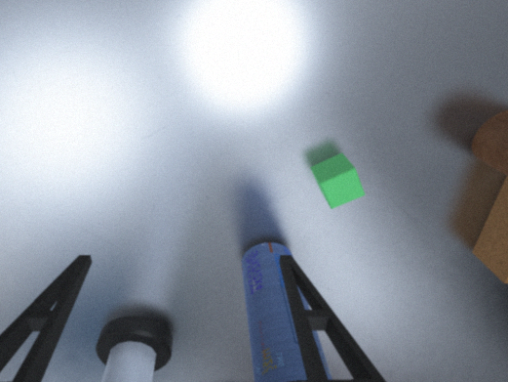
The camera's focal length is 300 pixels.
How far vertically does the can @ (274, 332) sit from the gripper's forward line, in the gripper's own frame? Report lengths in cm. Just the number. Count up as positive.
-11.7
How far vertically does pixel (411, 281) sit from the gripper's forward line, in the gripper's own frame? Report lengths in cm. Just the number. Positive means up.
-17.7
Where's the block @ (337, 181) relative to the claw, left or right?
right
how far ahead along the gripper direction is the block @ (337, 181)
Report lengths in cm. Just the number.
11.2
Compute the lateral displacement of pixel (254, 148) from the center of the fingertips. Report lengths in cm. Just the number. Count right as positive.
4.5
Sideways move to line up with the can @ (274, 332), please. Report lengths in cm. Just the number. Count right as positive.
5.4
